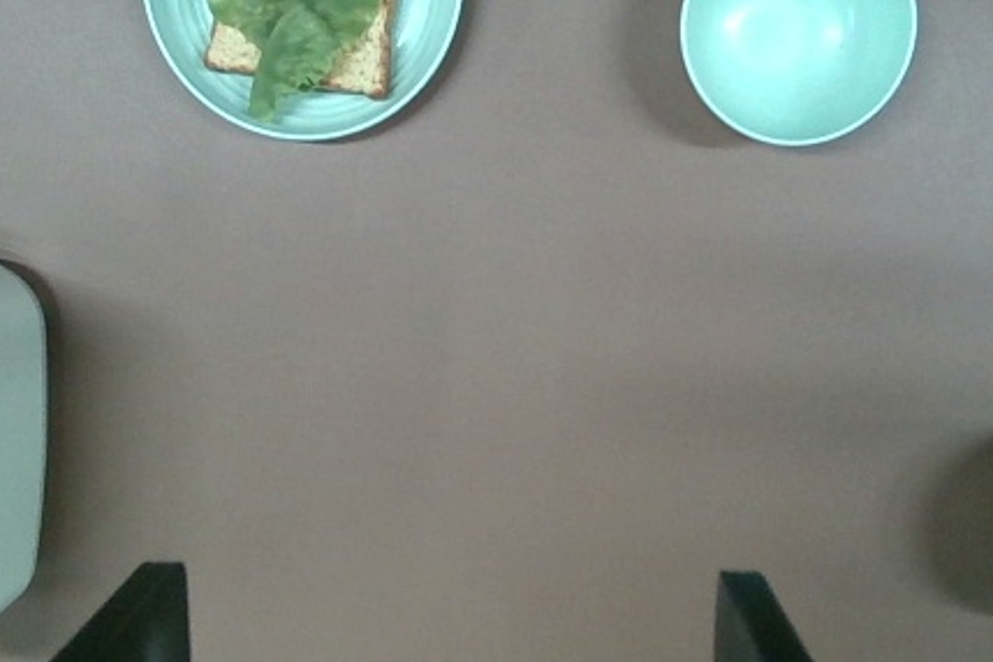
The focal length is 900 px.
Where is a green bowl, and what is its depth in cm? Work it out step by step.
Location: (797, 5)
Edges: (681, 25), (915, 25)
Apparent size = 915 - 681 = 234 px
Physical size ~ 13.3 cm
Distance from the camera = focal length * physical size / apparent size = 900 * 13.3 / 234 = 51.2 cm
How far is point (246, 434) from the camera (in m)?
0.62
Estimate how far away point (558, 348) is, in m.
0.60
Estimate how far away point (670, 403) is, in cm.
60.4
